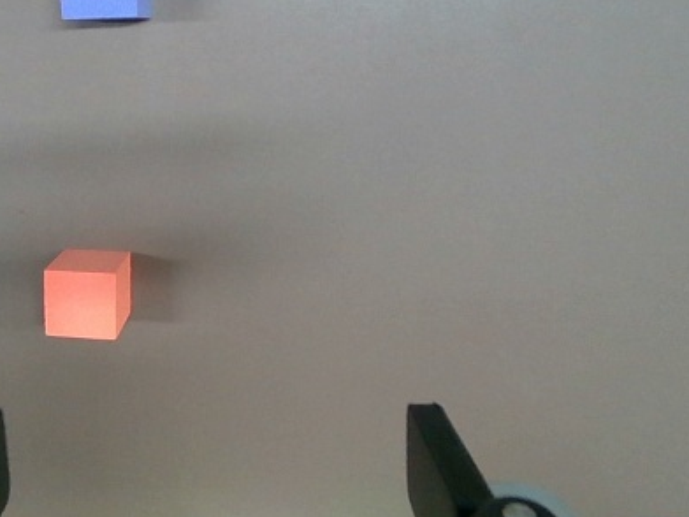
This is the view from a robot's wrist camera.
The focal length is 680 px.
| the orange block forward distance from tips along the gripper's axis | 404 mm. |
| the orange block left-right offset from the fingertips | 126 mm left. |
